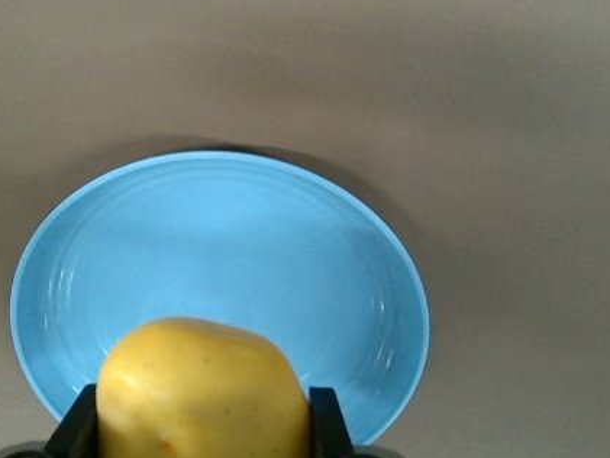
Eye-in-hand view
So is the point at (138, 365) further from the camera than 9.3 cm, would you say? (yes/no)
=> yes
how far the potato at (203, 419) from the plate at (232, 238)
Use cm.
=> 13.5 cm
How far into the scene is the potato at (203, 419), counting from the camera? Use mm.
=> 129 mm
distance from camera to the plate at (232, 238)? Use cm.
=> 25.8 cm
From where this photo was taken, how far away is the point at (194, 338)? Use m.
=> 0.139 m
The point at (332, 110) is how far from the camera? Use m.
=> 0.240 m
